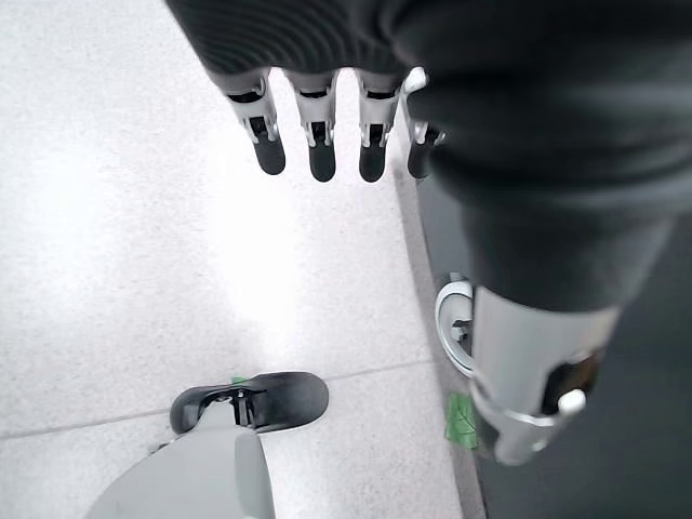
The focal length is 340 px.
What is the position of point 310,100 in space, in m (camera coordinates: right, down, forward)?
(-0.017, -0.074, 0.139)

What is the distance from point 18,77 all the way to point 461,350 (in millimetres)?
828

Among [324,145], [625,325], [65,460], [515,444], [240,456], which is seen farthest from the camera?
[65,460]

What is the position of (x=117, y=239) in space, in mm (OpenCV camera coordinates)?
(-352, -60, 506)

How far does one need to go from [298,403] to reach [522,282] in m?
0.455

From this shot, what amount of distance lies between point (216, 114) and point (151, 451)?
545 mm

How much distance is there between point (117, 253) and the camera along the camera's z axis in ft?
1.642

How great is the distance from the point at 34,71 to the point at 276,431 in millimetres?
691

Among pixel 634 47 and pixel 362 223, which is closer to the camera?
pixel 634 47

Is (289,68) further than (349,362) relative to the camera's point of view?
No

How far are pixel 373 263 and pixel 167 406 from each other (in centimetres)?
37.5

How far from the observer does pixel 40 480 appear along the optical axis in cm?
40.6

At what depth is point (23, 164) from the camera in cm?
50.0

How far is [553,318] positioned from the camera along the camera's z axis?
2.59 inches

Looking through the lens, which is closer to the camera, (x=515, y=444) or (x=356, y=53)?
(x=356, y=53)

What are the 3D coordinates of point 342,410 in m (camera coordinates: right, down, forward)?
(-0.016, 0.196, 0.506)

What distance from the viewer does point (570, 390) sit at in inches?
3.07

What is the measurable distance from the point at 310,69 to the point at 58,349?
552 mm

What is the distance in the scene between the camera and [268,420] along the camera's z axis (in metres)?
0.449

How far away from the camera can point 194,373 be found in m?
0.479

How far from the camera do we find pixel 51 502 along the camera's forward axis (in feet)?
1.323

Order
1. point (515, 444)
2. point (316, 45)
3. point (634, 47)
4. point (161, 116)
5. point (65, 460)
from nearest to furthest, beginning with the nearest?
point (634, 47) < point (316, 45) < point (515, 444) < point (65, 460) < point (161, 116)

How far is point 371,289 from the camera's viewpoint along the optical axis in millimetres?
575
